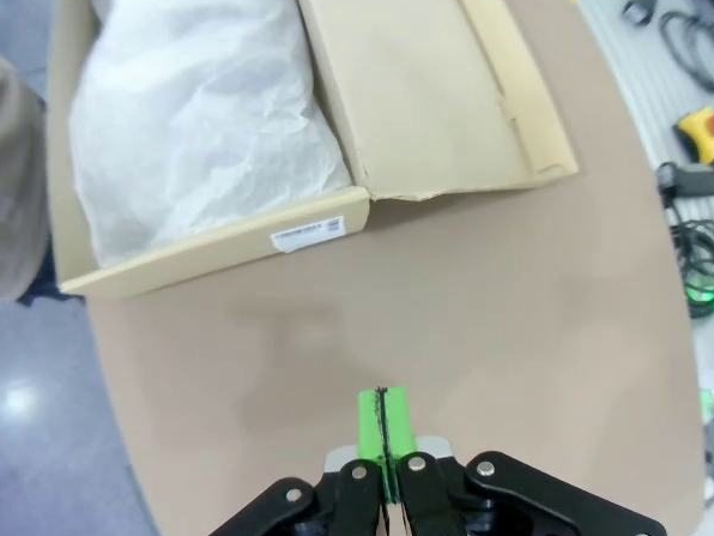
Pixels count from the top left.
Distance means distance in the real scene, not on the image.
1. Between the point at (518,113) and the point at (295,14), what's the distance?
22.6 cm or so.
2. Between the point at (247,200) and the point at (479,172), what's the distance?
17.1 cm or so.
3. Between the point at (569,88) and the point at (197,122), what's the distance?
37.5 cm or so.
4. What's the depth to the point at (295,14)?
About 32.4 cm from the camera.
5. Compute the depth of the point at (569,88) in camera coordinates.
That's 40.5 cm.
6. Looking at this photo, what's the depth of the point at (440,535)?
It's roughly 7.5 cm from the lens.
